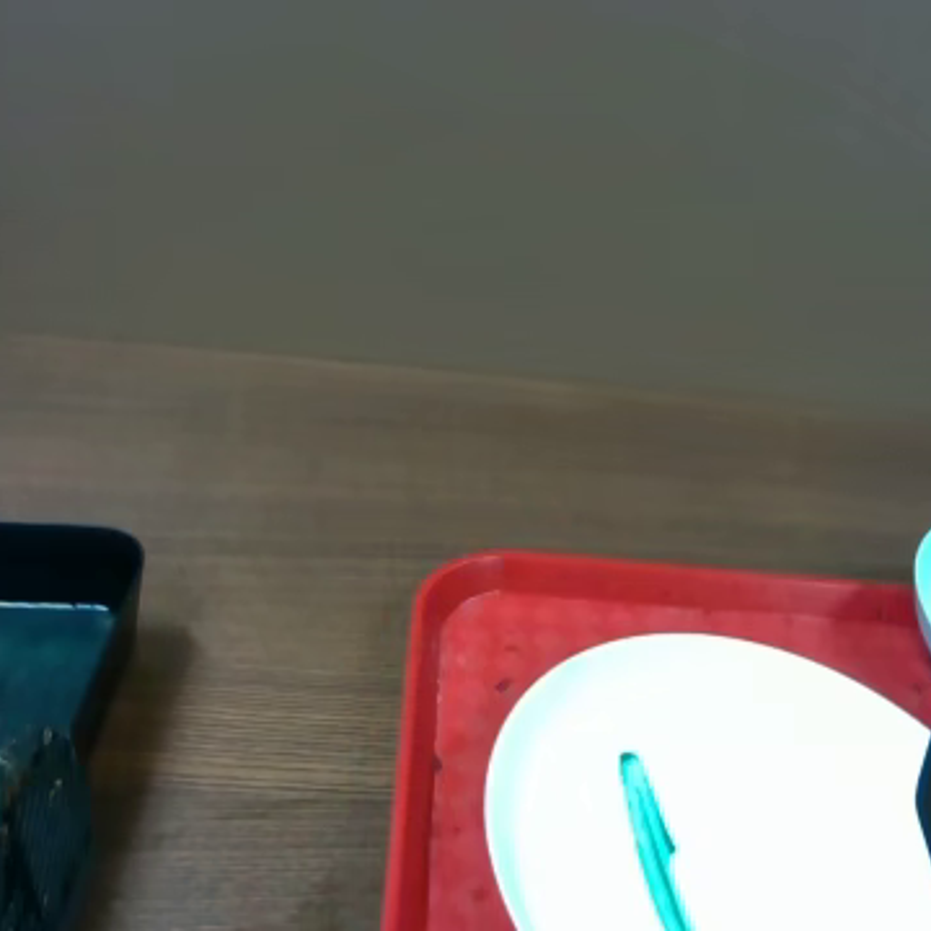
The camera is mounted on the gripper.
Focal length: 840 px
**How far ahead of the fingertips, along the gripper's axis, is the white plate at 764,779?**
approx. 0.160 m

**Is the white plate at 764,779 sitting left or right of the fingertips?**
right

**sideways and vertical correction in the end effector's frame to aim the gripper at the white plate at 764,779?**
right: 0.097 m, down: 0.171 m

